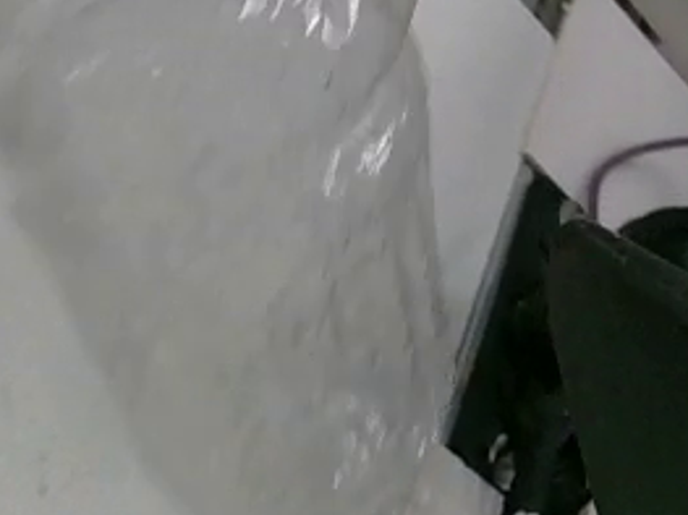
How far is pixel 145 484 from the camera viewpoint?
43.4 cm

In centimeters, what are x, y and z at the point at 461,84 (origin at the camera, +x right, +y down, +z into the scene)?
(7.2, -10.7, 62.9)

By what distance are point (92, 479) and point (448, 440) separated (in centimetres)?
21.0

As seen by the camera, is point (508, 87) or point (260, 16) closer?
point (260, 16)

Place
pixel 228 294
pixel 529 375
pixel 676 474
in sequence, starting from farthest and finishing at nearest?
1. pixel 529 375
2. pixel 228 294
3. pixel 676 474

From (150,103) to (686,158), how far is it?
1.538 feet

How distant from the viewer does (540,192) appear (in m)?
0.654

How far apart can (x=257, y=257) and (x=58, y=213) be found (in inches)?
4.19

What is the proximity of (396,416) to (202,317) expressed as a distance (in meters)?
0.127

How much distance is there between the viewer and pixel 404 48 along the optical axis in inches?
23.61

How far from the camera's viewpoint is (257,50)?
520 mm

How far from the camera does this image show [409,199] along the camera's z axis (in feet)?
1.896

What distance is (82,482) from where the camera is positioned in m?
0.414

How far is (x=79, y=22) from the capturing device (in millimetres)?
449

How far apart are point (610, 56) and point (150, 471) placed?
0.474 metres

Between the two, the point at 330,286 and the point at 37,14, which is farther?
the point at 330,286

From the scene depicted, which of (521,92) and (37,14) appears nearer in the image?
(37,14)

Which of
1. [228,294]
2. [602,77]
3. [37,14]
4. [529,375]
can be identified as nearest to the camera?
[37,14]

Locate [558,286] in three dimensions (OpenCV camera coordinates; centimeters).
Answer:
(3.0, 0.4, 14.9)

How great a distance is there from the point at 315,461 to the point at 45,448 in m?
0.140

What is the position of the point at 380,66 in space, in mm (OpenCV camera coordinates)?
(21, -110, 582)

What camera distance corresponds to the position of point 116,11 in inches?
18.27

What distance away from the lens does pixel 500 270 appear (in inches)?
24.11
